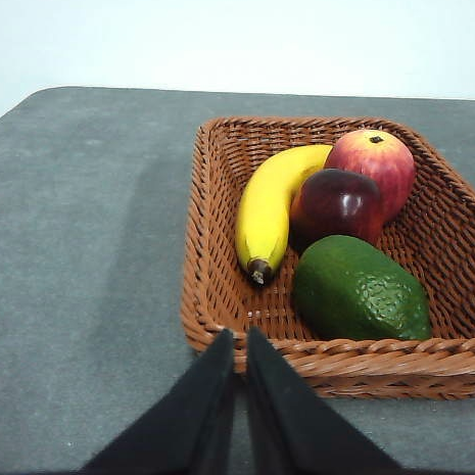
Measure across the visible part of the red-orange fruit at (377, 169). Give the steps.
True span ≈ 6.7 cm
Opposite edges: (345, 134), (406, 200)
Span in the image = √((406 - 345)² + (200 - 134)²) = 90 px
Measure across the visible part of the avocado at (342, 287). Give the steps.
True span ≈ 7.1 cm
Opposite edges: (293, 287), (423, 287)
Span in the image = 423 - 293 = 130 px
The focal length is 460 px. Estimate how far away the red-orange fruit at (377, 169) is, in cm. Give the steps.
Depth = focal length × true span / span in the image = 460 × 6.7 / 90 = 34.2 cm
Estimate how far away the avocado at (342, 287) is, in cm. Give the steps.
Depth = focal length × true span / span in the image = 460 × 7.1 / 130 = 25.1 cm
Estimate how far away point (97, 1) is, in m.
0.61
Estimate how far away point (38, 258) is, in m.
0.34
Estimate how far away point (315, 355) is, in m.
0.20
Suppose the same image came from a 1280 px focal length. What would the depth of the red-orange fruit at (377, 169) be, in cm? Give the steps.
Depth = focal length × true span / span in the image = 1280 × 6.7 / 90 = 95.3 cm
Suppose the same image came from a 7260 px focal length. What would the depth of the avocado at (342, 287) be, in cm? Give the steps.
Depth = focal length × true span / span in the image = 7260 × 7.1 / 130 = 396.5 cm
